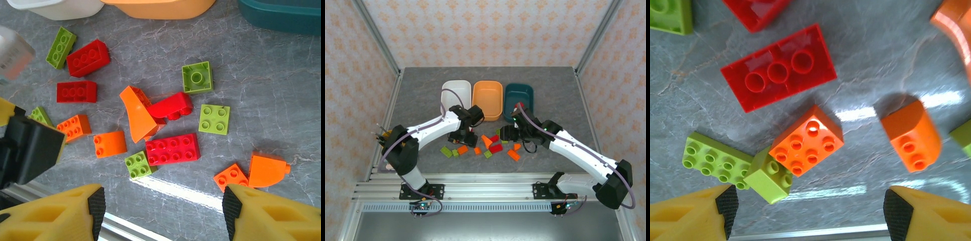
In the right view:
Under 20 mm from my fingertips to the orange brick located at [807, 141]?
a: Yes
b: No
b
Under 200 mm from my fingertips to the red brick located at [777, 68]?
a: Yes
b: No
a
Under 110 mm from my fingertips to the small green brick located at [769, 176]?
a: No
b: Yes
b
